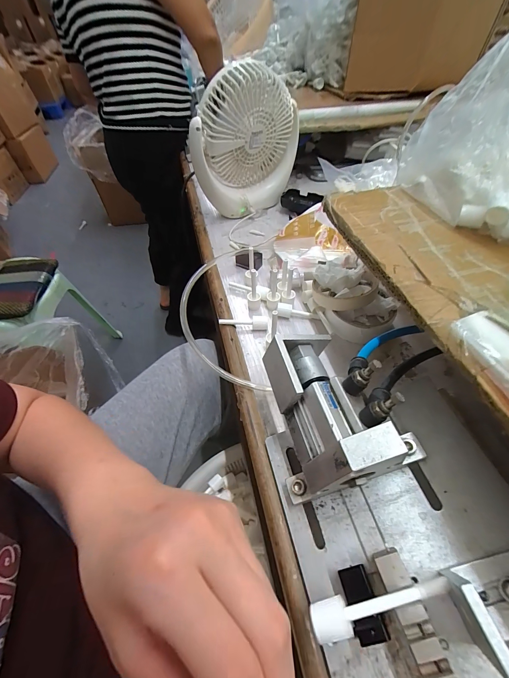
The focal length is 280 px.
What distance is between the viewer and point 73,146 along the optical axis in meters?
1.549

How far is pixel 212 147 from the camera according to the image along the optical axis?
0.456 meters

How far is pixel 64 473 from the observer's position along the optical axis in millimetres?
187

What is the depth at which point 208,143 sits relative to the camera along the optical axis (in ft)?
1.469

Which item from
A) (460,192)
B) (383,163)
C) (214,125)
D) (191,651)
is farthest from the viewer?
(383,163)

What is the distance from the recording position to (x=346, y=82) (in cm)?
65.5

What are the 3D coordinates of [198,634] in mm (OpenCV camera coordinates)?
(-20, 103, 98)

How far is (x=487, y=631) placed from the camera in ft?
0.422

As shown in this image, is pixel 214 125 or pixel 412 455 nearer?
pixel 412 455

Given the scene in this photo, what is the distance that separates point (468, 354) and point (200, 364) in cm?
31.6

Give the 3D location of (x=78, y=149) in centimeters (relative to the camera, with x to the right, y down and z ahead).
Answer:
(-97.2, -104.7, 155.3)

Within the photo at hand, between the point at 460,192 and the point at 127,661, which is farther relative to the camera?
the point at 460,192

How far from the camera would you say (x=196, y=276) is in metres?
0.390

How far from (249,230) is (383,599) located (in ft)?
1.707

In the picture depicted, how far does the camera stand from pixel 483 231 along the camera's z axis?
25.7 cm

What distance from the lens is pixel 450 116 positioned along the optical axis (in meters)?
0.262

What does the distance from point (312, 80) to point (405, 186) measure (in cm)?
63.9

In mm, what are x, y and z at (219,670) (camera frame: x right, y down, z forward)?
(-12, 111, 94)

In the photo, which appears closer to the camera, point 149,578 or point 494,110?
point 149,578

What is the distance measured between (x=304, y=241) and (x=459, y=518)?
38.5 cm

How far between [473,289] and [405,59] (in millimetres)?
768

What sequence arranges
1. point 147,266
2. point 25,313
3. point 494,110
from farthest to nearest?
point 147,266 → point 25,313 → point 494,110

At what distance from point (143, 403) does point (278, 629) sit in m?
0.314
